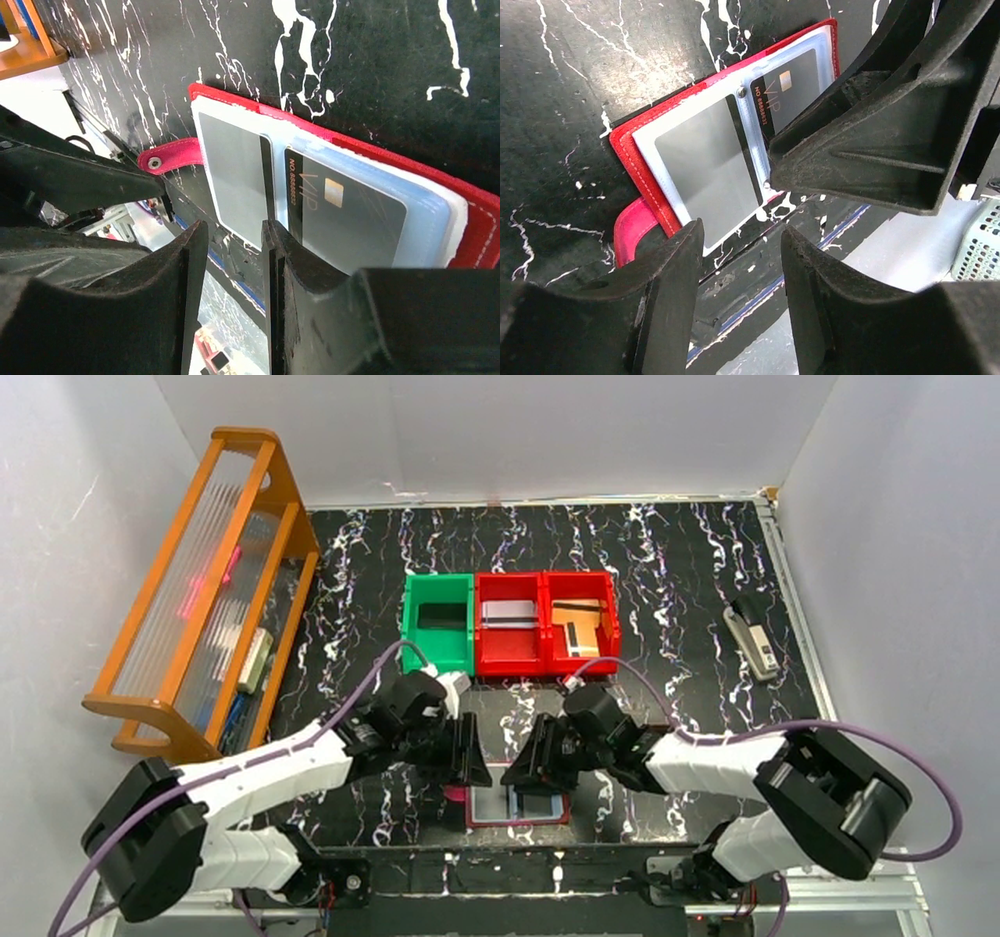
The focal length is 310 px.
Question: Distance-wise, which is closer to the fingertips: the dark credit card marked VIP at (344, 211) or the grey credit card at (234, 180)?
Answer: The grey credit card

